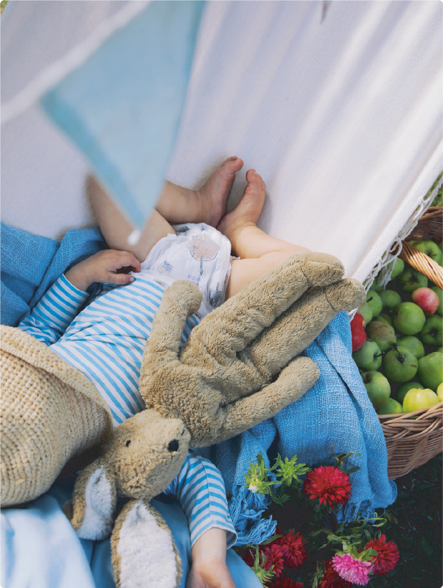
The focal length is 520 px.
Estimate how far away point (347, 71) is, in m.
0.855
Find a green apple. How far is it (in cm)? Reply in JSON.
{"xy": [400, 365], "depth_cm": 90.9}
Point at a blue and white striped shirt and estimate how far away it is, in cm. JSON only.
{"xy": [119, 372], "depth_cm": 73.4}
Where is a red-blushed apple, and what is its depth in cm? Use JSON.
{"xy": [358, 332], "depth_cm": 88.3}
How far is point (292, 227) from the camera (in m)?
0.942
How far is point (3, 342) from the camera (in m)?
0.559
